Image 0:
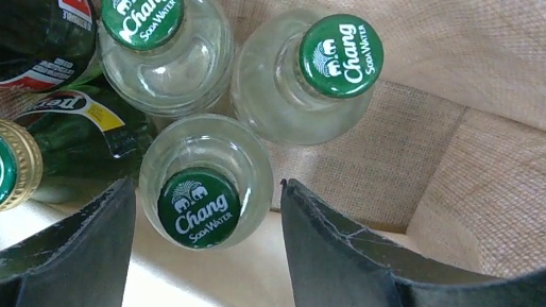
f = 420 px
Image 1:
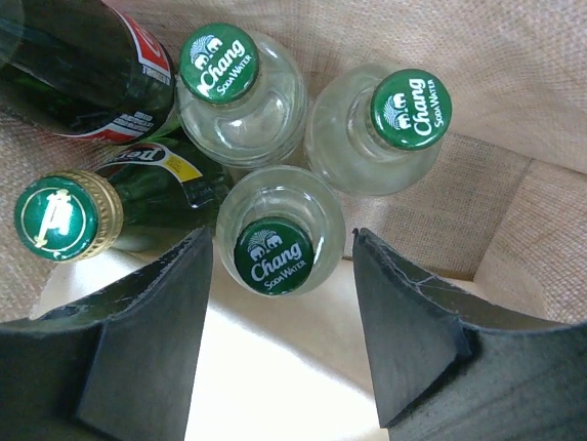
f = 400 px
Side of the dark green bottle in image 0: left.
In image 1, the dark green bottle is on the left.
